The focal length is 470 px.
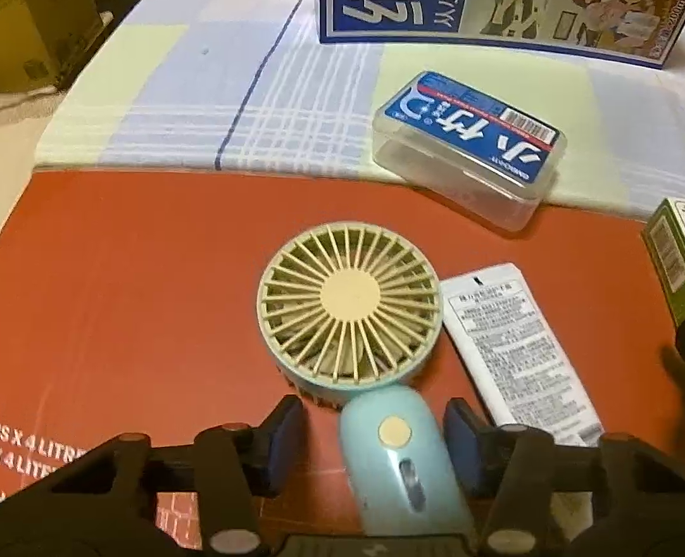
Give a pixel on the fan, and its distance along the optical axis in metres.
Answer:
[352, 326], 0.148 metres

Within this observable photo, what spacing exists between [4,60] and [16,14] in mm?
118

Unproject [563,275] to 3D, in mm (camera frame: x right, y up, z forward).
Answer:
(101, 2, 201)

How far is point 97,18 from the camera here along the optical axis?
3.020 ft

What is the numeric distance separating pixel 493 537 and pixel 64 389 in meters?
0.18

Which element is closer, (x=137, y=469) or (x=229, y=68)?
(x=137, y=469)

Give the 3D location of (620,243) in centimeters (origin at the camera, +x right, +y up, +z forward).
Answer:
(14.1, 1.9, 21.1)

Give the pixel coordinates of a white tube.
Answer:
[514, 345]

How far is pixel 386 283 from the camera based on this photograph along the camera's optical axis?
0.519 feet

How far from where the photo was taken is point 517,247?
21.0 centimetres

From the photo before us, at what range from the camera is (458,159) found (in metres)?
0.20

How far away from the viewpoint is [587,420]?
0.15 metres

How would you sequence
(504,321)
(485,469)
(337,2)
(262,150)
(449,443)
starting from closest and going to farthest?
(485,469)
(449,443)
(504,321)
(262,150)
(337,2)

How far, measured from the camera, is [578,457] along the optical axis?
8.7 centimetres

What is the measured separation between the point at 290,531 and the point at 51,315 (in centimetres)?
14.4

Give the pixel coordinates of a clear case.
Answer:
[471,143]

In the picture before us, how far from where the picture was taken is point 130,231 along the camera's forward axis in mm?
214

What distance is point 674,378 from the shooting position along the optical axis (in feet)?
0.56

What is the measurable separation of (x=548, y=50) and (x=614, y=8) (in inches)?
2.43

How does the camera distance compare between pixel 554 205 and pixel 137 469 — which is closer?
pixel 137 469
